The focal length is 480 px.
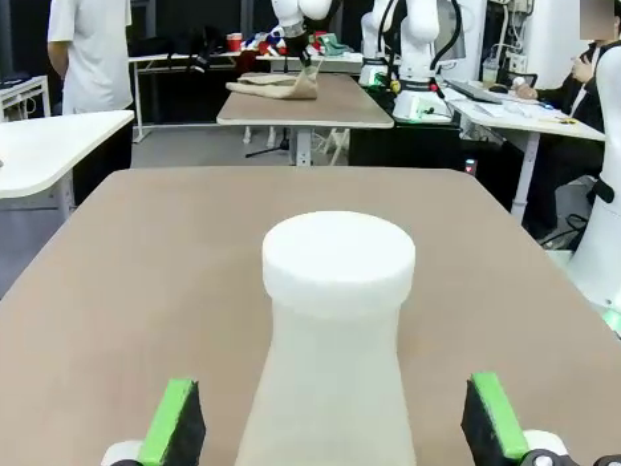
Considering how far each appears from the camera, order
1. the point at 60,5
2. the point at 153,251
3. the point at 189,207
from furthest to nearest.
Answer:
the point at 60,5 → the point at 189,207 → the point at 153,251

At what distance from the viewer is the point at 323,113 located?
65.01 inches

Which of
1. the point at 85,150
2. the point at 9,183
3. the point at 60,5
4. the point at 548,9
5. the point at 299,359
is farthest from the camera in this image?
the point at 548,9

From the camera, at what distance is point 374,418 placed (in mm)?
155

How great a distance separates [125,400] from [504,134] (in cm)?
193.8

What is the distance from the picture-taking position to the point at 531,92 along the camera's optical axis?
2.172 metres

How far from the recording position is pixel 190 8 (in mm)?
4160

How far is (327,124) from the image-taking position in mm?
1559

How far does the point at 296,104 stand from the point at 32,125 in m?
0.993

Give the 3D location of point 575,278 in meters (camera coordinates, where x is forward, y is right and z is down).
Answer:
(0.676, 0.417, 0.068)

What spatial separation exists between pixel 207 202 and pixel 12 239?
8.328 feet

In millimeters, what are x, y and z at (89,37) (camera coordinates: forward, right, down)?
(1875, -992, -876)

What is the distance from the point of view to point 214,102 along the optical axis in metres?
4.556

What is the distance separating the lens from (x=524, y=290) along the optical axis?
0.446m

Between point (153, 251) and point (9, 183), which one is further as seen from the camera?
point (9, 183)

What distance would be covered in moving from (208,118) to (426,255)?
174.64 inches

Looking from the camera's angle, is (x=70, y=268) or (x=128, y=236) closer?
(x=70, y=268)

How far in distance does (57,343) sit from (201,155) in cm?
356.1

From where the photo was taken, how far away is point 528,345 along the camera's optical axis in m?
0.369

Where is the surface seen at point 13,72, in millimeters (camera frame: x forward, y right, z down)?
(4441, -3315, -1811)

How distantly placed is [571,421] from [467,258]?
241 mm

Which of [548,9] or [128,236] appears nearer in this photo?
[128,236]

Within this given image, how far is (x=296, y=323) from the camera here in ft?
0.479
